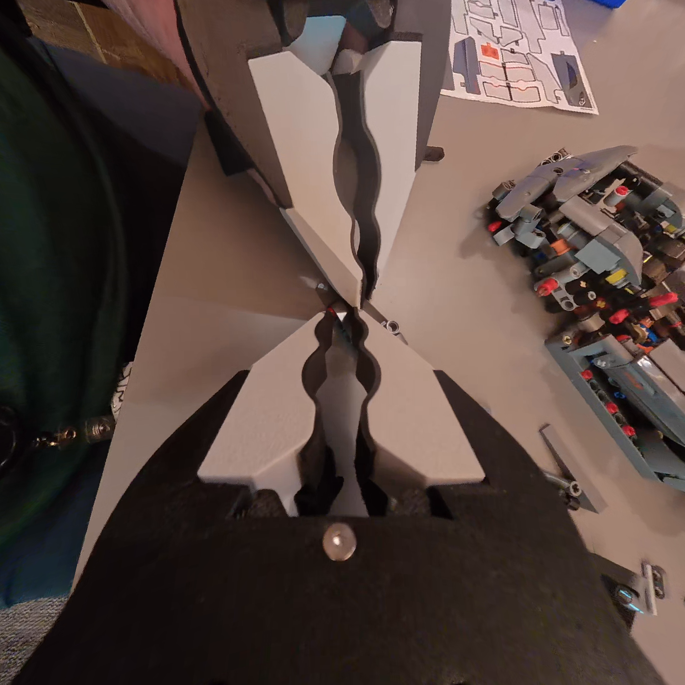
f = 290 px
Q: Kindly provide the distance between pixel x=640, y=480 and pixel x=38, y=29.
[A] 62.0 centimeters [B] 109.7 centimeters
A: [B] 109.7 centimeters
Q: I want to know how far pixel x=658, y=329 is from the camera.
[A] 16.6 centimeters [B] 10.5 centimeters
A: [A] 16.6 centimeters
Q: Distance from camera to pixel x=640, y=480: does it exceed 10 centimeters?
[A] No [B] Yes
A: [B] Yes
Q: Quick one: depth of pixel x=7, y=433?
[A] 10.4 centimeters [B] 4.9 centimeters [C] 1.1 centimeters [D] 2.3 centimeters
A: [A] 10.4 centimeters
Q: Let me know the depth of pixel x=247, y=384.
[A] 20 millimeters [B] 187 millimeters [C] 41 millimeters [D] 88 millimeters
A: [D] 88 millimeters
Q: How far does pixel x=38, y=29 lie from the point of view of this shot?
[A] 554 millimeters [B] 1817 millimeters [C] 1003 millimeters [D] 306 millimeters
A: [A] 554 millimeters
